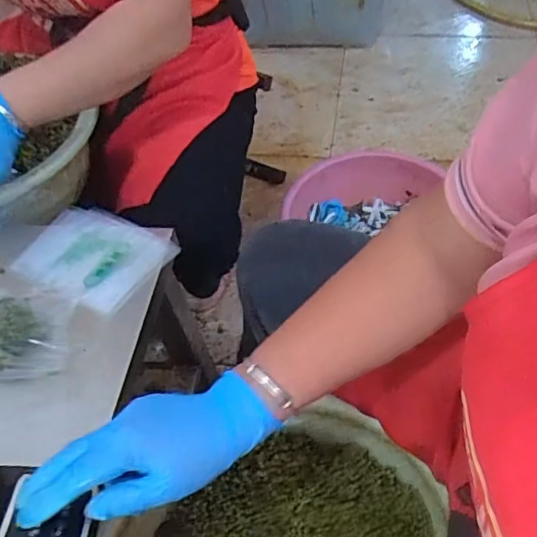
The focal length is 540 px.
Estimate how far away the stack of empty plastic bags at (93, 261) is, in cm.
59.8
